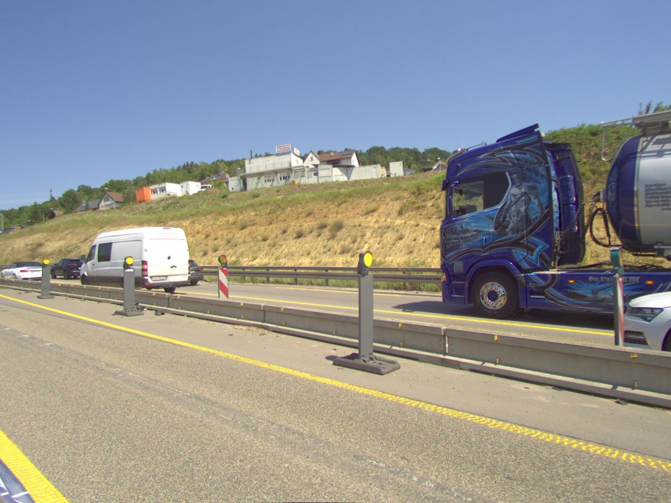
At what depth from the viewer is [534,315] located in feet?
29.2

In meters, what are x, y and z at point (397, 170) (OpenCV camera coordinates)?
(10.24, -13.13, 70.31)

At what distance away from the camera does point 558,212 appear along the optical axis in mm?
8462

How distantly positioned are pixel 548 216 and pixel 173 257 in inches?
476

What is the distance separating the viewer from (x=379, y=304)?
40.3 feet

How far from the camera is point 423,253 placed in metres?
21.2

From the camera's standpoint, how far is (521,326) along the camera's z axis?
8.36 metres

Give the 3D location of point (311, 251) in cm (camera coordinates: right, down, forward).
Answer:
(-153, -2, 2645)

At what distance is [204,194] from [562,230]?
6759cm

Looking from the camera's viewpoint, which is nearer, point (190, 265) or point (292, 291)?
point (190, 265)

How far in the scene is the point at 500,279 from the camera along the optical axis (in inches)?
367

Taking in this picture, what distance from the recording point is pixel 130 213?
7240 cm

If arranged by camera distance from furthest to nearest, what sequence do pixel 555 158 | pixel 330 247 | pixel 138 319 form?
1. pixel 330 247
2. pixel 138 319
3. pixel 555 158

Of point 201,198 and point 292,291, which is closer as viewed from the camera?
point 292,291

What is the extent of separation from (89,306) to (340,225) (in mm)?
17289

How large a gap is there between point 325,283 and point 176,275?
6.67 metres

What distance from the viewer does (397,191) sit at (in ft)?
95.6

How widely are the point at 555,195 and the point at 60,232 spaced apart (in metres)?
80.5

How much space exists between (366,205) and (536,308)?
69.2 ft

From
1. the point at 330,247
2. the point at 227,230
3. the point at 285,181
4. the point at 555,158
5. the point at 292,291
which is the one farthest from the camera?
the point at 285,181

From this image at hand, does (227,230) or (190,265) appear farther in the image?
(227,230)

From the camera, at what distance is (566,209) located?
8.42 m

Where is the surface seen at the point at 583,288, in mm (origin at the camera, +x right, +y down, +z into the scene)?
(4703, 674, 8166)
